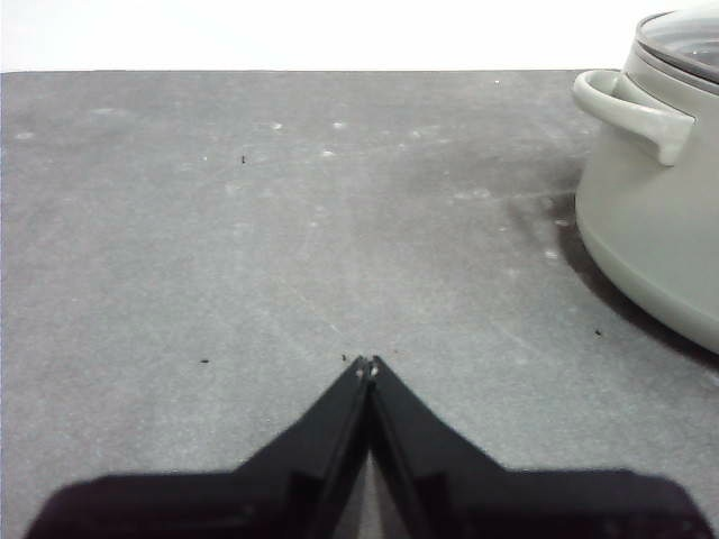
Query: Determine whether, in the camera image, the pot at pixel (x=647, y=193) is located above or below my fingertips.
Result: above
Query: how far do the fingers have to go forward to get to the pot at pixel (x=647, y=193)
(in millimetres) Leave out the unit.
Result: 144
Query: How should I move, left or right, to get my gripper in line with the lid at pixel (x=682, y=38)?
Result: right
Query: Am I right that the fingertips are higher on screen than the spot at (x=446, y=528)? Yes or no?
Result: yes
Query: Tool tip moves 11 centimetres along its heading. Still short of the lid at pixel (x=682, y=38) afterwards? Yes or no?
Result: yes
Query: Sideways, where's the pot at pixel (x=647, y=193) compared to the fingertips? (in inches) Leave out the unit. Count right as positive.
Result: +5.6
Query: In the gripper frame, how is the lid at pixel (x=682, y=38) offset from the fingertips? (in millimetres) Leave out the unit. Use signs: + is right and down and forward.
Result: (+201, -96, +243)
